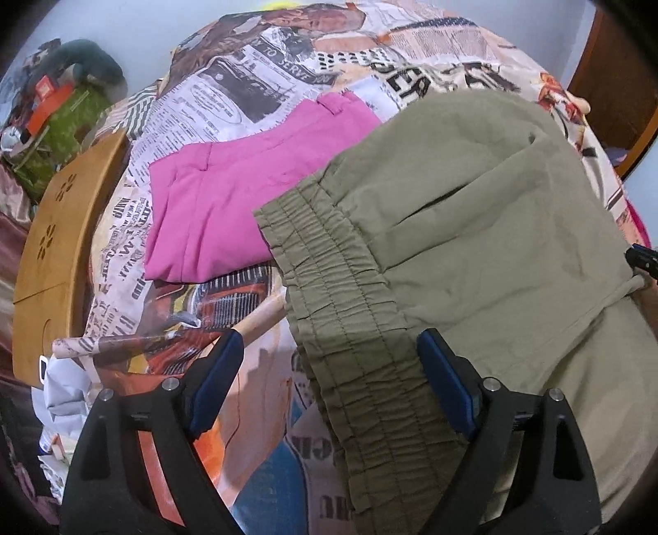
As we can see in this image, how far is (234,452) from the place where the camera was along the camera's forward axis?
0.124 m

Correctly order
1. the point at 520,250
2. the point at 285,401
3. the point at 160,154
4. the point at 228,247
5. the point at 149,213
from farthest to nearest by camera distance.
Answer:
1. the point at 160,154
2. the point at 149,213
3. the point at 228,247
4. the point at 285,401
5. the point at 520,250

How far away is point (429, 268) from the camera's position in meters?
0.121

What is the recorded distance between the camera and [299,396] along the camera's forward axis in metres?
0.130

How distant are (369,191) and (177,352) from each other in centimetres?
16.5

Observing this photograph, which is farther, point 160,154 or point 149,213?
point 160,154

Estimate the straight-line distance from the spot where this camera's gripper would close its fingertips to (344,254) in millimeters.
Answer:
41

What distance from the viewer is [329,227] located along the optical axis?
0.464 ft

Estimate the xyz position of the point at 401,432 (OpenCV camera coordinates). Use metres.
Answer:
(0.030, 0.070, 0.086)

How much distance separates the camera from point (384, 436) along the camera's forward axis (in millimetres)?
87

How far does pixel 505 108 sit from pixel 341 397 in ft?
0.797

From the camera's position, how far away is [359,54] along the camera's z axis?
30.7 cm

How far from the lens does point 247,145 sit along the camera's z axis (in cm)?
24.3

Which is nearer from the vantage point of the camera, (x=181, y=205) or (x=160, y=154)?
(x=181, y=205)

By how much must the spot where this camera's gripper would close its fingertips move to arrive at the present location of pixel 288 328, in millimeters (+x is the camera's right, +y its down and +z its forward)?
(-28, 7, 32)

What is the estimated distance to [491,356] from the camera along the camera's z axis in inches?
3.78

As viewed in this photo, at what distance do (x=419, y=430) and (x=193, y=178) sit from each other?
267 millimetres

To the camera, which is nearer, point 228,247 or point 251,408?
point 251,408

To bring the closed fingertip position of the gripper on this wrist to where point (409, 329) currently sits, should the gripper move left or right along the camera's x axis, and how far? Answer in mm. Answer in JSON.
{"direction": "right", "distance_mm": 36}

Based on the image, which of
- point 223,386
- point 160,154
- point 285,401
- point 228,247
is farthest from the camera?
point 160,154

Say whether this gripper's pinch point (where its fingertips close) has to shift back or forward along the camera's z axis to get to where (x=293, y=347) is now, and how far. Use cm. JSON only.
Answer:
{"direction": "forward", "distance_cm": 2.2}

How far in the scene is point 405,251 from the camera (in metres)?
0.126

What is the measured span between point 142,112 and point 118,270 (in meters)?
0.565

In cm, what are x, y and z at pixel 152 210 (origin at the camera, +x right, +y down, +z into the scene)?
(-17.8, -5.4, 20.4)

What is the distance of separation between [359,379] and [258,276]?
12.3 centimetres

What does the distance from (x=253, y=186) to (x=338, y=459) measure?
0.209m

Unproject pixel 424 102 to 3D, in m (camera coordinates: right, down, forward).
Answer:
(0.074, -0.128, 0.159)
